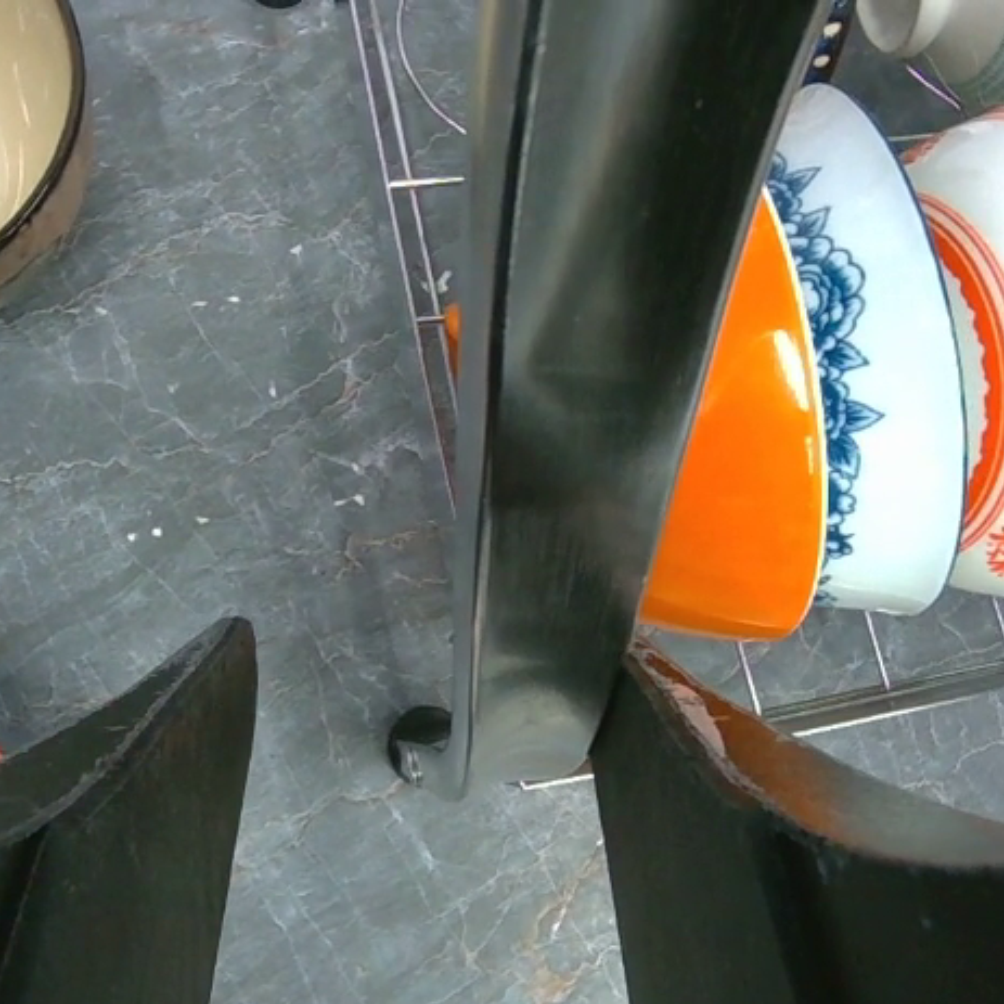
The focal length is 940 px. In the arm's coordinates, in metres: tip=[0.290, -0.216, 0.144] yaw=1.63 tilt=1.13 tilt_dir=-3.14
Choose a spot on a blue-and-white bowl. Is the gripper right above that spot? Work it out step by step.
Blue-and-white bowl: at (877, 302)
Going straight down, the gripper lands at: (416, 640)
Offset right in the picture ≈ 0.081 m
Offset up in the picture ≈ 0.058 m
Picture right, in the arm's axes = (cos(yaw), sin(yaw)) = (cos(1.63), sin(1.63)) = (-0.059, 0.998)
Picture up, in the arm's axes = (-sin(yaw), cos(yaw)) = (-0.998, -0.059)
Move = offset right × picture right + offset up × picture up = 0.081 × (-0.059, 0.998) + 0.058 × (-0.998, -0.059) = (-0.063, 0.077) m
Target = tip + move = (0.290, -0.216) + (-0.063, 0.077) = (0.227, -0.139) m
Length of the move = √((-0.063)² + 0.077²) = 0.099 m
Lined up (within 0.02 m)? 0.099 ≥ 0.02, so no
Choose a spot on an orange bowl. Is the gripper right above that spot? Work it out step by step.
Orange bowl: at (736, 569)
Going straight down, the gripper lands at: (416, 640)
Offset right in the picture ≈ 0.060 m
Offset up in the picture ≈ 0.015 m
Picture right, in the arm's axes = (cos(yaw), sin(yaw)) = (cos(1.63), sin(1.63)) = (-0.059, 0.998)
Picture up, in the arm's axes = (-sin(yaw), cos(yaw)) = (-0.998, -0.059)
Move = offset right × picture right + offset up × picture up = 0.060 × (-0.059, 0.998) + 0.015 × (-0.998, -0.059) = (-0.019, 0.059) m
Target = tip + move = (0.290, -0.216) + (-0.019, 0.059) = (0.271, -0.157) m
Length of the move = √((-0.019)² + 0.059²) = 0.062 m
Lined up (within 0.02 m)? 0.062 ≥ 0.02, so no
